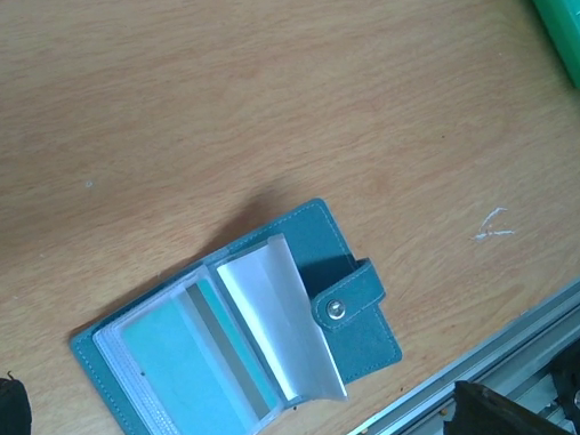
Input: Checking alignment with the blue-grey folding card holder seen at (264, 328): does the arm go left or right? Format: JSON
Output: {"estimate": "right"}
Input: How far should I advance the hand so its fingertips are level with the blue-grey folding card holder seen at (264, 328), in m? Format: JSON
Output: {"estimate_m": 0.136}
